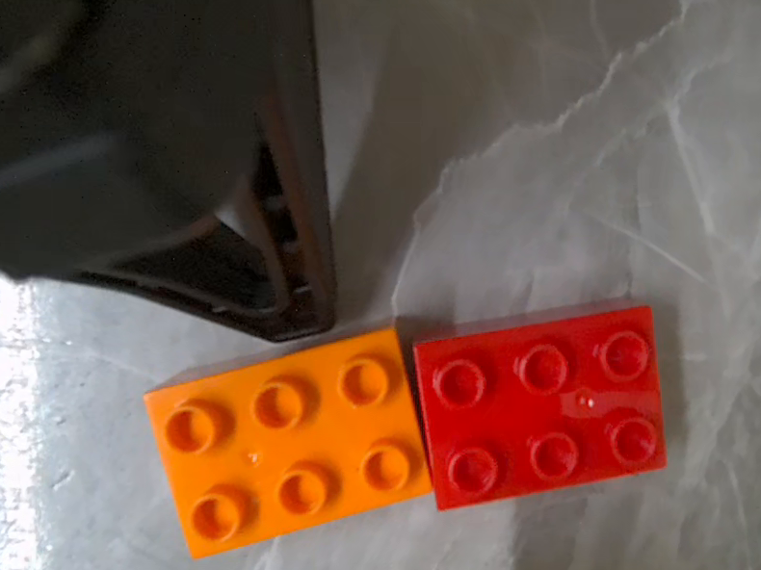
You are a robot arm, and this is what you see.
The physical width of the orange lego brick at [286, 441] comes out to 0.030 meters.
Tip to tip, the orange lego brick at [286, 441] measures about 0.047 meters.
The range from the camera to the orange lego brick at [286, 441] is 0.123 meters.
